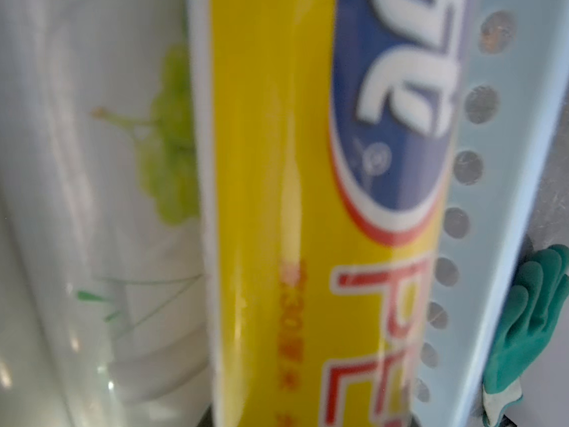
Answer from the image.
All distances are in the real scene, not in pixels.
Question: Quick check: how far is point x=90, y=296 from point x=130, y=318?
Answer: 0.009 m

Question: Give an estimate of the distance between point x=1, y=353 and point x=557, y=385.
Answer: Just about 0.608 m.

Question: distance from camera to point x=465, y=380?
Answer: Approximately 0.091 m.

